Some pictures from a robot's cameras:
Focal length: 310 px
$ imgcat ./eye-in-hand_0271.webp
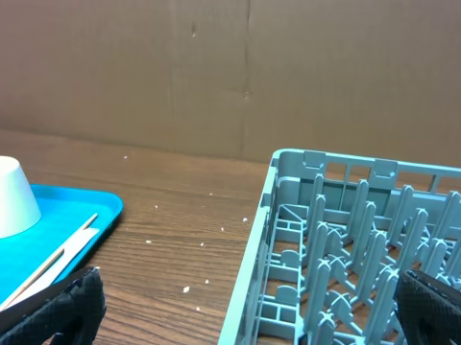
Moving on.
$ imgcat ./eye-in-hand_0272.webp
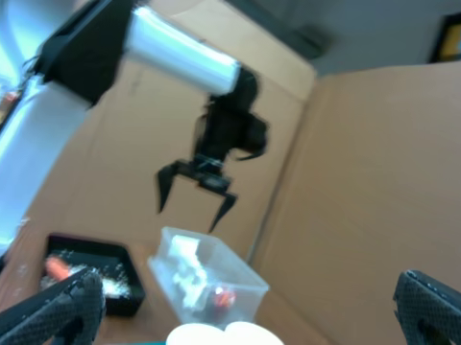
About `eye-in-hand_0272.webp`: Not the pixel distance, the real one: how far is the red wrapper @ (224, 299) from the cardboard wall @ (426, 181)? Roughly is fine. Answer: 0.53 m
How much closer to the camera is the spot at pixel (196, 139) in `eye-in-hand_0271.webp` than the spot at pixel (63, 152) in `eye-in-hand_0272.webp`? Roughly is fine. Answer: 0.21 m
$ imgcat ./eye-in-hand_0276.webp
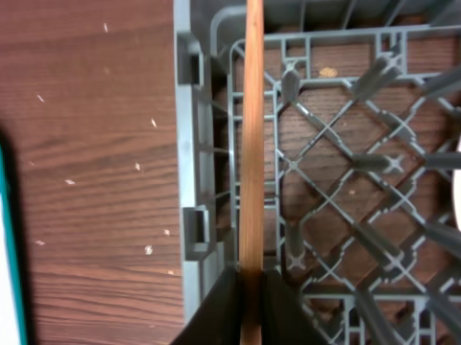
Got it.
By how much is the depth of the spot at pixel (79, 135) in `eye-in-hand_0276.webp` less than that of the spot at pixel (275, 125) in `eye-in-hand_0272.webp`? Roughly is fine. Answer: 0.84 m
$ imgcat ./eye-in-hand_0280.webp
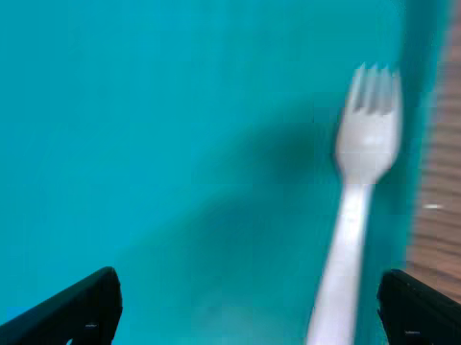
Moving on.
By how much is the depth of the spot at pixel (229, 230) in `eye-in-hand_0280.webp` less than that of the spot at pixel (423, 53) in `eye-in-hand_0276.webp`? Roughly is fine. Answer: 0.06 m
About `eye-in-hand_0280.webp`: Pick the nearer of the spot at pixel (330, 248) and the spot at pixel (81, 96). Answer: The spot at pixel (330, 248)
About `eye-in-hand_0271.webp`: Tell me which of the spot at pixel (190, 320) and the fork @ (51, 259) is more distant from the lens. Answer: The fork @ (51, 259)
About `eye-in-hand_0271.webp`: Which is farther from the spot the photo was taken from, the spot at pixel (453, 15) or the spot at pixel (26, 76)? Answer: The spot at pixel (26, 76)
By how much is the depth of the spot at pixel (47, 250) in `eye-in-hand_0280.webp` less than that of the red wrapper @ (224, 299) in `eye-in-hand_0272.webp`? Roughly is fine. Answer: 0.45 m
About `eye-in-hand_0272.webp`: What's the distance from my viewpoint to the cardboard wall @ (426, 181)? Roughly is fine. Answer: 0.69 m
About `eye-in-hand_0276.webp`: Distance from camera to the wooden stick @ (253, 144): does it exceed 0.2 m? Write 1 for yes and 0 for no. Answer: 0
